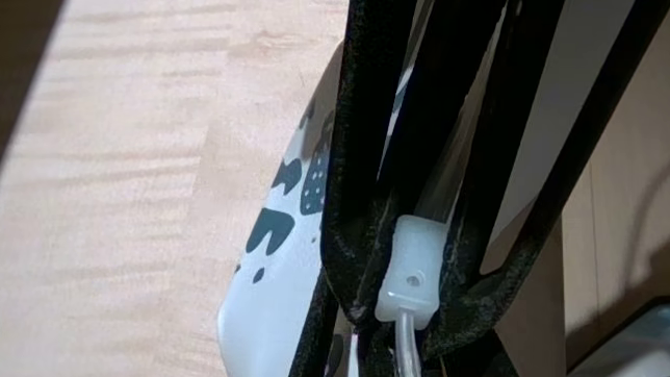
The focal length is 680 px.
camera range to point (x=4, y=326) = 23 centimeters
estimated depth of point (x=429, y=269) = 8 centimeters
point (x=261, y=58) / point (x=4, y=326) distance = 14 centimeters
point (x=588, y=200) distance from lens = 108 centimeters
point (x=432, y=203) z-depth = 9 centimeters
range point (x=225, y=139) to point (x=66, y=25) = 10 centimeters
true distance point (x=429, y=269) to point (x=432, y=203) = 1 centimeter
